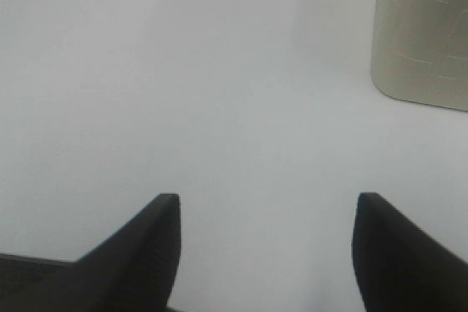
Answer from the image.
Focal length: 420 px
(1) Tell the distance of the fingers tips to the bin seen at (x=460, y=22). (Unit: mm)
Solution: 257
